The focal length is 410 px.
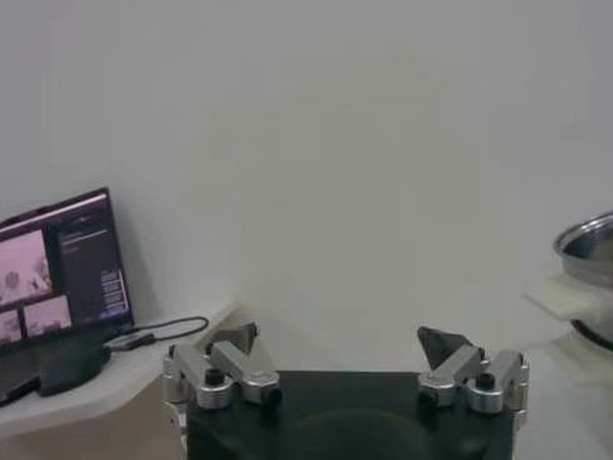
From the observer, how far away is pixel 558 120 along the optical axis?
2.014 feet

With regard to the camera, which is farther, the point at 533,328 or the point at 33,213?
the point at 33,213

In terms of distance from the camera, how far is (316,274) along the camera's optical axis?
0.714m

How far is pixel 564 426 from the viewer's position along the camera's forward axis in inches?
17.76

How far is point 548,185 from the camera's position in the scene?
62.5 cm

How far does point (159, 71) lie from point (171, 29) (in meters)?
0.076

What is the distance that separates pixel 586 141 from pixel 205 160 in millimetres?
622

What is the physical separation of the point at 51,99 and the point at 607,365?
940 mm

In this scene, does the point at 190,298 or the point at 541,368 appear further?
the point at 190,298

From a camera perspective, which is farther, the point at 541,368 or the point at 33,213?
the point at 33,213

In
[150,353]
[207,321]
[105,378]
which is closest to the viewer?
[105,378]

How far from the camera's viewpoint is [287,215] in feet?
2.348

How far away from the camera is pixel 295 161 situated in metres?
0.705

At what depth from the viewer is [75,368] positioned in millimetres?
491

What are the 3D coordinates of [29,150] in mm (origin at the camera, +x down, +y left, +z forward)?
(-154, 539, 815)

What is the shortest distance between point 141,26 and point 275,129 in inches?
12.22

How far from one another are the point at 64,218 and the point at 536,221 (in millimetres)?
832

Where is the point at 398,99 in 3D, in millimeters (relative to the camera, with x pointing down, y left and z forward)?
(-212, -151, 661)

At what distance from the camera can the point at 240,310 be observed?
0.749m

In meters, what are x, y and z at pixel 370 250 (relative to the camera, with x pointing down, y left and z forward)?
(0.035, -0.108, 0.691)

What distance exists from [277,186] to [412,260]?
261 mm

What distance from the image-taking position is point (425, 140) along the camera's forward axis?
2.160 feet

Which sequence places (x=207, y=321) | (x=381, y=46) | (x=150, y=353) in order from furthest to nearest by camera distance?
(x=381, y=46) → (x=207, y=321) → (x=150, y=353)
